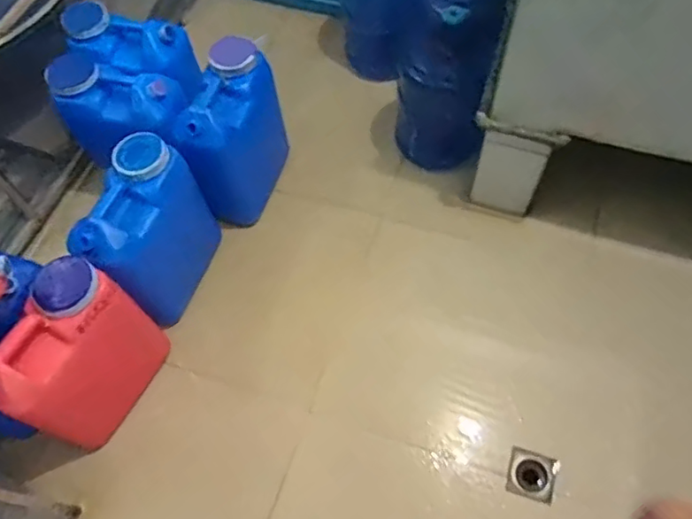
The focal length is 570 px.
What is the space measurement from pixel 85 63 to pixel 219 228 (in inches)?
21.85

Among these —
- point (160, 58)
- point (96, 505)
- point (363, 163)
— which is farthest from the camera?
point (363, 163)

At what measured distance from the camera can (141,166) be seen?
1287 mm

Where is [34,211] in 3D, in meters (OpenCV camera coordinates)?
(-0.887, -0.138, 1.613)

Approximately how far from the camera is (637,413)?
1843 millimetres

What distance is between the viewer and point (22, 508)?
124.4 centimetres

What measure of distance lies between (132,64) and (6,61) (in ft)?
1.33

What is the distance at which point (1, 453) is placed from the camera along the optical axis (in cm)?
131.3

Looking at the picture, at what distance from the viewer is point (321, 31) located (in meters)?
2.00

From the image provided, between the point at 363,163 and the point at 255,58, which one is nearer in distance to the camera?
the point at 255,58

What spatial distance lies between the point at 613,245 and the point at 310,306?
0.86m

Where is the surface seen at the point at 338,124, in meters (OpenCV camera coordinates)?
(-0.022, -0.399, 1.671)

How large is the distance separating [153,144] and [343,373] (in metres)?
0.77

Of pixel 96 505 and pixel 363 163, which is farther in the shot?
pixel 363 163

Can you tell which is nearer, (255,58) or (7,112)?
(255,58)

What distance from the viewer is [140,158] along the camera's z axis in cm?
128.7

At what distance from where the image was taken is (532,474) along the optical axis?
128.9 cm

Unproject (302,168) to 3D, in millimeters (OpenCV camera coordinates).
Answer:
(-129, -268, 1668)

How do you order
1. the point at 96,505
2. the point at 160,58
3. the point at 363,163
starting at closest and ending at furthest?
1. the point at 96,505
2. the point at 160,58
3. the point at 363,163

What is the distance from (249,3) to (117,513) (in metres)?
1.74

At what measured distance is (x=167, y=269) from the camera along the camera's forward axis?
1386mm

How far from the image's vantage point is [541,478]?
4.212 feet

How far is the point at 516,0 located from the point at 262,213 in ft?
2.79
